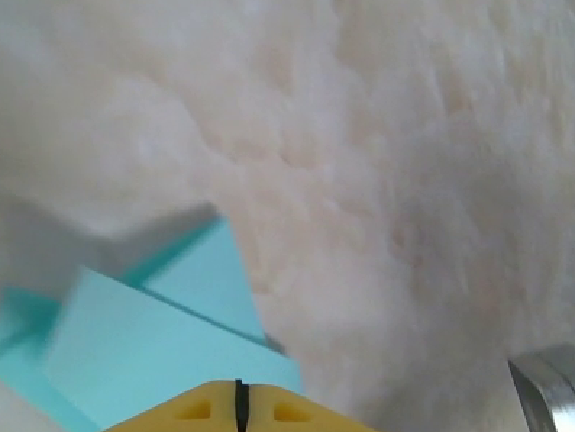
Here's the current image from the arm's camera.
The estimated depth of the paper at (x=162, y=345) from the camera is 14.0 centimeters.
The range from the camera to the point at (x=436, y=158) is 27.6 centimeters.
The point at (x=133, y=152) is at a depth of 14.7 centimeters.
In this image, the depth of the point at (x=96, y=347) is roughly 12.4 centimeters.
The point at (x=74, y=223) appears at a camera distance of 13.4 centimeters.
